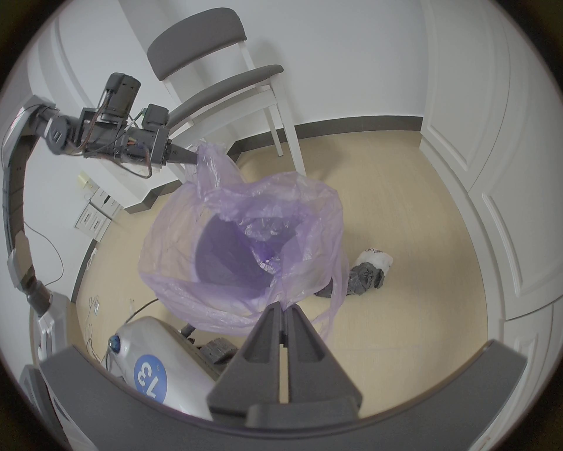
Verify: the surface at (x=201, y=127) has smaller depth from the camera than the surface at (x=379, y=119). Return JSON.
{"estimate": true}
Depth comparison between the surface at (x=375, y=142) and the surface at (x=376, y=227): which is farther? Return JSON.
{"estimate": "surface at (x=375, y=142)"}
Who's farther from the camera here, the surface at (x=380, y=263) or the surface at (x=364, y=240)? Return JSON.
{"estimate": "surface at (x=364, y=240)"}
how far the surface at (x=265, y=124) from the surface at (x=379, y=119)
(in mm) Return JSON.
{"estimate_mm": 664}
what depth is the surface at (x=265, y=124) at
(in mm) Return JSON.
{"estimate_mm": 802}
Estimate how far the surface at (x=380, y=263) lies from the surface at (x=376, y=227) in the physical scene. (in mm) Return JSON.
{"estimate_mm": 165}
Give the 3D distance separating the surface at (x=201, y=127) and the surface at (x=375, y=142). (in mm) Return JSON.
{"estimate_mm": 790}
